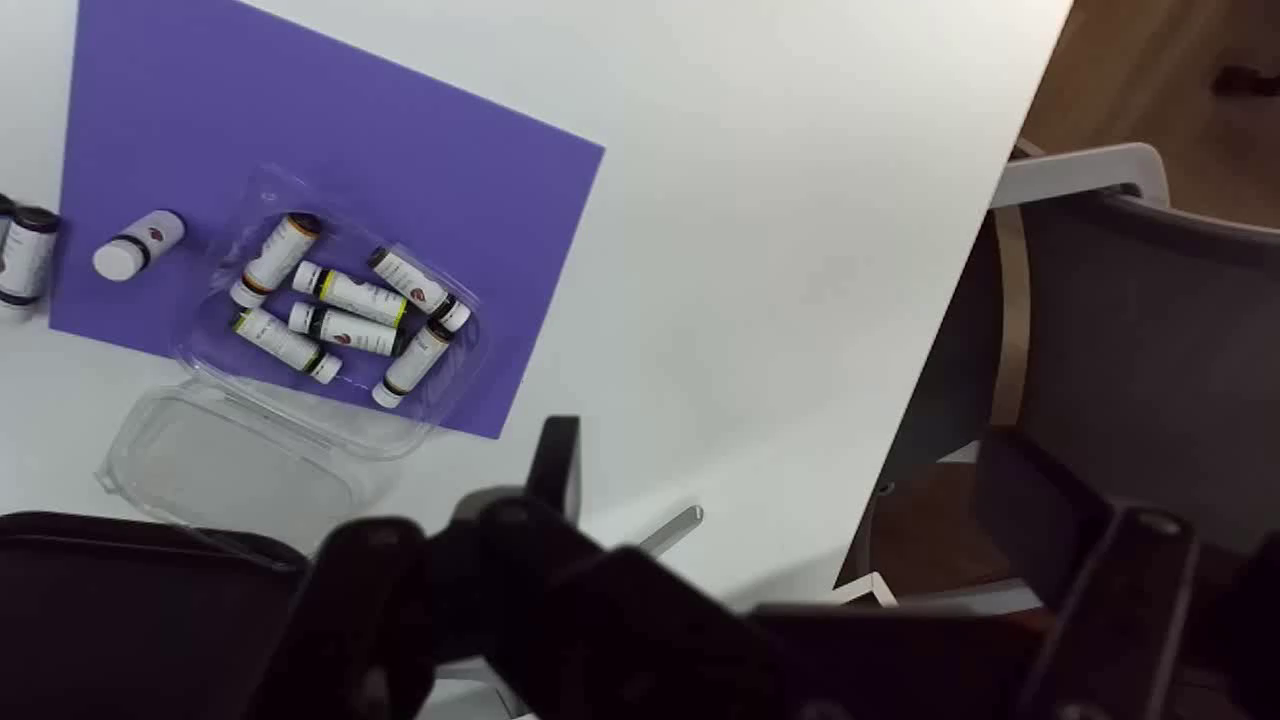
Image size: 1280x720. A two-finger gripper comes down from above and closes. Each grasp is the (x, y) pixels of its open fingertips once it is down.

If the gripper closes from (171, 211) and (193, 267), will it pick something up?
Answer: No

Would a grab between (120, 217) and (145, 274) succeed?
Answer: Yes

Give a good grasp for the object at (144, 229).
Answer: [[107, 217], [168, 273]]

